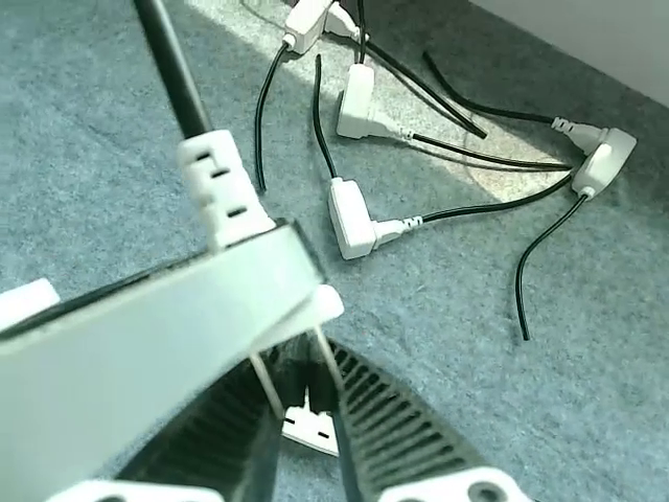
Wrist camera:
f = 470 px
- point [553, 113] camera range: 38.0 cm
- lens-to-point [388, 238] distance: 32.4 cm
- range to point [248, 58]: 37.8 cm
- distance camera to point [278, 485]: 27.9 cm
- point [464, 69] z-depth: 38.8 cm
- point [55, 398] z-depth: 5.9 cm
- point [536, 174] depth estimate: 36.1 cm
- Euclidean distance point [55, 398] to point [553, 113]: 40.1 cm
